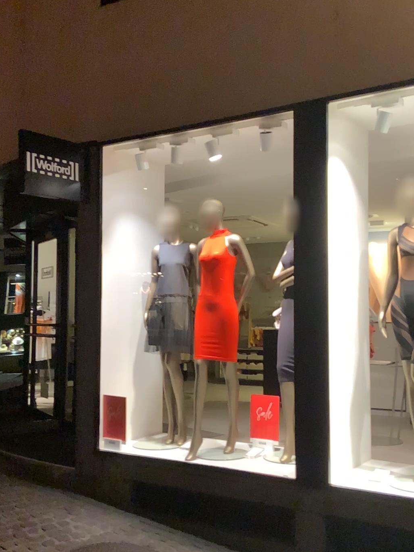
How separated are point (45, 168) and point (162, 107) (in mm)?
1022

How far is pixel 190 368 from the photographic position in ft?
15.5

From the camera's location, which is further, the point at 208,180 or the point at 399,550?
the point at 208,180

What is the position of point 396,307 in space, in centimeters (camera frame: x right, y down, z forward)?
(119, 20, 401)

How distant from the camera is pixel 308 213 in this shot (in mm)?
4241

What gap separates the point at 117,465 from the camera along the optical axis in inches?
189

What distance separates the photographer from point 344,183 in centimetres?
422

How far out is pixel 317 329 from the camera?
4100 mm

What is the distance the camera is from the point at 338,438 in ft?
13.3

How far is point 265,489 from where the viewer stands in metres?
4.11

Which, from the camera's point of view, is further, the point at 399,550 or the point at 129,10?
the point at 129,10

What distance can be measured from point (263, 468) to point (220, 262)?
1487 millimetres

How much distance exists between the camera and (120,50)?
495cm

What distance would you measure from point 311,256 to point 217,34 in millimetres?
1686

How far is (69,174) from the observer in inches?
196

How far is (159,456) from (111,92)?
275 cm

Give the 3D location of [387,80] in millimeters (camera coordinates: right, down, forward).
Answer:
(1065, -1156, 3770)

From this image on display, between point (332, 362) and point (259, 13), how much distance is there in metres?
2.36

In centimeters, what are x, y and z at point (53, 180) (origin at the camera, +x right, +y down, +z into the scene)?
(-117, -73, 501)

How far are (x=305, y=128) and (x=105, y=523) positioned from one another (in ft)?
9.74
